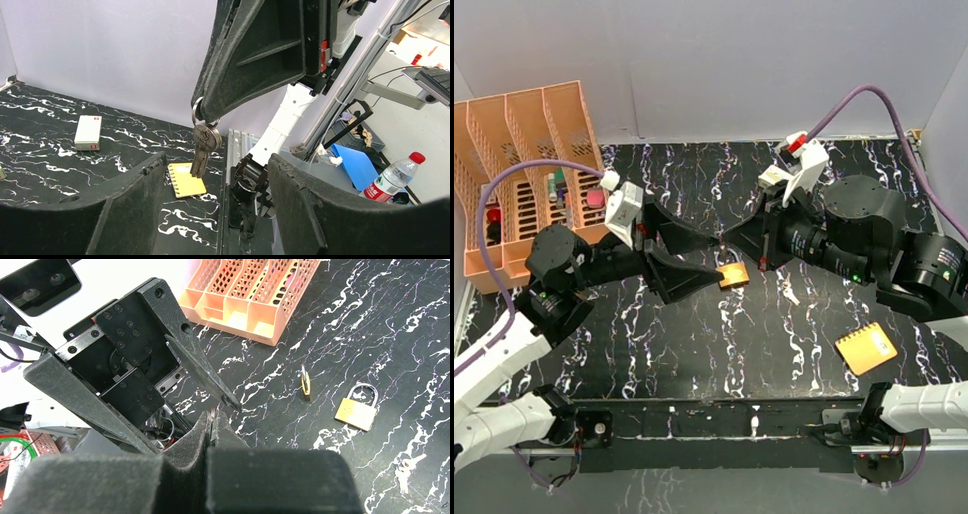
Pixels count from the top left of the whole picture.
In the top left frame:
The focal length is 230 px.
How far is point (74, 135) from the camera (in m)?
0.632
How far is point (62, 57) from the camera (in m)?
0.714
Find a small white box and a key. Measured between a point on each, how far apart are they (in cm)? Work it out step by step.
Small white box: at (87, 132), depth: about 60.8 cm
Key: at (200, 159), depth: about 14.6 cm
Offset in the image plane: about 34.4 cm
Depth offset = 60.8 - 14.6 = 46.2 cm
Total distance = sqrt(offset in the image plane^2 + depth offset^2) = sqrt(34.4^2 + 46.2^2) = 57.6 cm
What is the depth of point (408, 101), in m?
0.692
